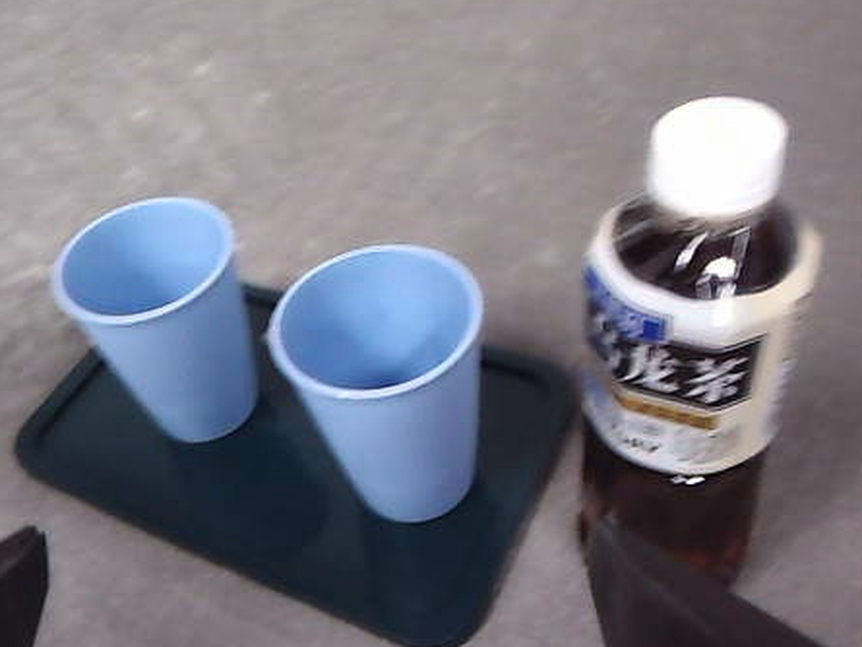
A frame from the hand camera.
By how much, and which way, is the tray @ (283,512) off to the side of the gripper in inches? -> Left 0.6 inches
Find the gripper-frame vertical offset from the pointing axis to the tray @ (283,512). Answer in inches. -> Down 6.0 inches
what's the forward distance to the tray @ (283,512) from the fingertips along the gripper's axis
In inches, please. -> ~9.9 inches
